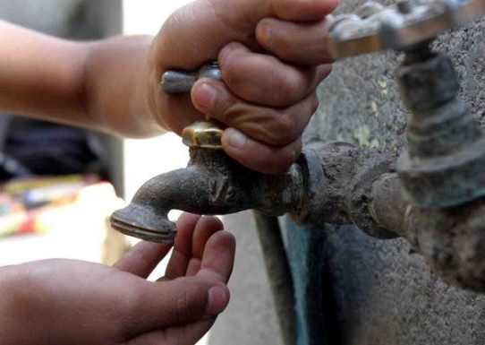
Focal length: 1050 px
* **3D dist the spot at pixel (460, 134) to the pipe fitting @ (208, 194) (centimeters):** 13.2
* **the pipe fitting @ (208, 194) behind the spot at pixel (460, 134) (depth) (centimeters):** 9.4
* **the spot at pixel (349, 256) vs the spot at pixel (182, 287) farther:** spot at pixel (349, 256)
